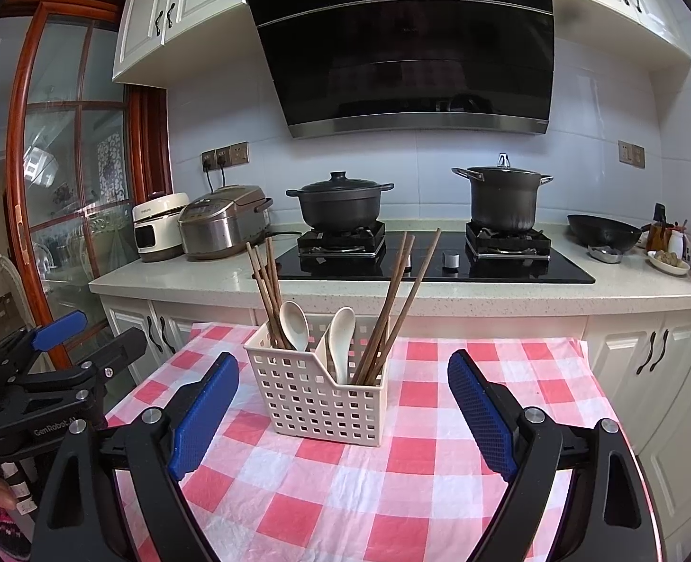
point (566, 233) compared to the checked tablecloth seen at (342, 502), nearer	checked tablecloth seen at (342, 502)
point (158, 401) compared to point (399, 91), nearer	point (158, 401)
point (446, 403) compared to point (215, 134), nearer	point (446, 403)
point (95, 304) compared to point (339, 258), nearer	point (339, 258)
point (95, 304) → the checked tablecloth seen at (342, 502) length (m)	1.390
